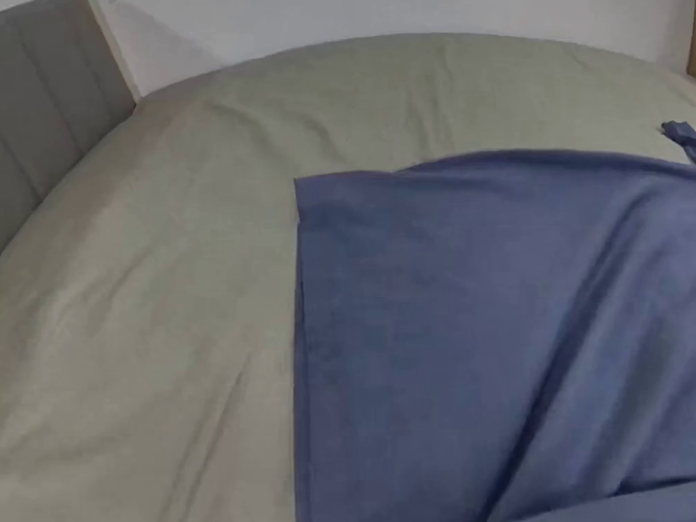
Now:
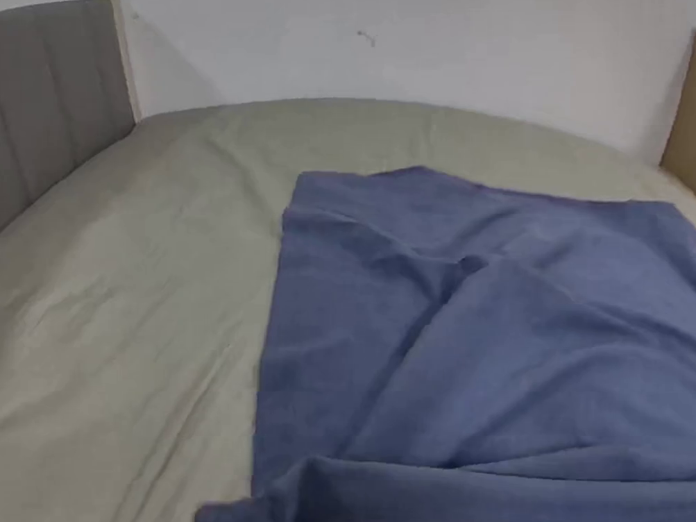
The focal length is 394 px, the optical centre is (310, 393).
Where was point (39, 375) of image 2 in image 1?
[65, 378]
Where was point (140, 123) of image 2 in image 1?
[140, 102]
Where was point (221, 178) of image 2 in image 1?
[230, 140]
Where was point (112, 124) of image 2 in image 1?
[110, 109]
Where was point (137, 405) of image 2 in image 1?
[169, 395]
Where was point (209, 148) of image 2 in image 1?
[214, 113]
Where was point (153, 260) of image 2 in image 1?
[170, 236]
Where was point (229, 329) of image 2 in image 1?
[259, 297]
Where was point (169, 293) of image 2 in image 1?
[190, 268]
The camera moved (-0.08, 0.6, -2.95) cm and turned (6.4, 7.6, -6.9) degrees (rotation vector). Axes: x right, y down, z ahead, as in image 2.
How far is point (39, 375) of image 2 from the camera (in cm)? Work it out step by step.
Match in image 1: (65, 378)
Lens distortion: too large to triangulate
Depth: about 25.4 cm
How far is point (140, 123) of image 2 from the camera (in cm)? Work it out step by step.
Match in image 1: (140, 102)
Lens distortion: too large to triangulate
Depth: about 78.0 cm
